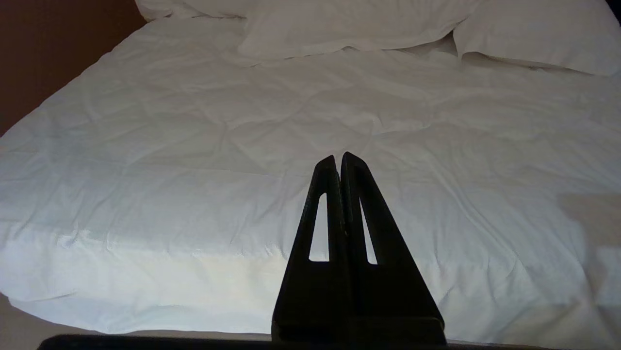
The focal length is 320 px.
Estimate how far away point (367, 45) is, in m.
0.913
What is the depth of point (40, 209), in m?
0.542
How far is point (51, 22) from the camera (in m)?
1.564
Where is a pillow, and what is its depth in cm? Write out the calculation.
Position in the image: (296, 28)
Edge pixels: (246, 29), (452, 29)
Apparent span = 452 − 246 = 206 px
Actual span ≈ 59.2 cm
Depth = focal length × actual span / apparent span = 320 × 59.2 / 206 = 92.0 cm
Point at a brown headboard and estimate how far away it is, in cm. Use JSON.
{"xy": [59, 32], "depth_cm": 160.7}
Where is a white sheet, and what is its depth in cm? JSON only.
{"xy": [158, 161], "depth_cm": 60.0}
